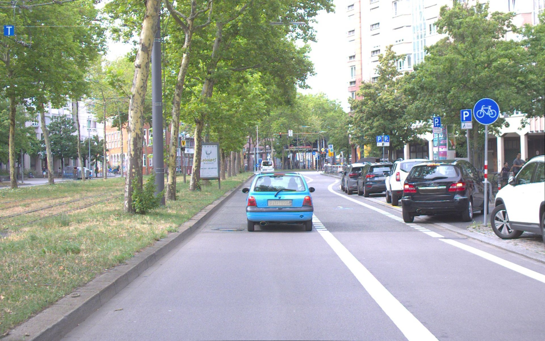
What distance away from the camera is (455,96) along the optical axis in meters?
41.6

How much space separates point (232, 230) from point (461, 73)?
15816 mm

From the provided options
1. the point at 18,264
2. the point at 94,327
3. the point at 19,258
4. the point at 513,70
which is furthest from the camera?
the point at 513,70

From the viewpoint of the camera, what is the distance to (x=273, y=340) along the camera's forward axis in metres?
8.47

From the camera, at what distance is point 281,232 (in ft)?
74.8

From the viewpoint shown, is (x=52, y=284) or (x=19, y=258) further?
(x=19, y=258)

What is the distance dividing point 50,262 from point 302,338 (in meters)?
5.74

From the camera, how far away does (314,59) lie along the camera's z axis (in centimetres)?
5494

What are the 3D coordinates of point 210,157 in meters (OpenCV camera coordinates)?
(-2.87, -0.46, 46.03)

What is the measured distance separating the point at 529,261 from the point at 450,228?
8.03 metres

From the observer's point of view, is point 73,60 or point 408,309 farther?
point 73,60

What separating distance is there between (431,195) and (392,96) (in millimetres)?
43887

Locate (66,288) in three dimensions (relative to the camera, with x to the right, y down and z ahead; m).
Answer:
(-2.19, 1.29, 10.45)

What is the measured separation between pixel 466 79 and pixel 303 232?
15.9m

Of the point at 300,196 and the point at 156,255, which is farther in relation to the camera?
the point at 300,196

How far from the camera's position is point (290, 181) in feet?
72.8

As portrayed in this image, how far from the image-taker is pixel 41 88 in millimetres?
60802

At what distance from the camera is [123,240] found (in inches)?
691

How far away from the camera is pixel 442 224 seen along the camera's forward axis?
24.5 metres

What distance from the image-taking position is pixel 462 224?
23869mm

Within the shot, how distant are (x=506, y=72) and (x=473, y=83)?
1939 millimetres

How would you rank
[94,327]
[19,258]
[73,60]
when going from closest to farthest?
[94,327] → [19,258] → [73,60]

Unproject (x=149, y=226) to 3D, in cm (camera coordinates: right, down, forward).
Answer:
(-262, 127, 2092)
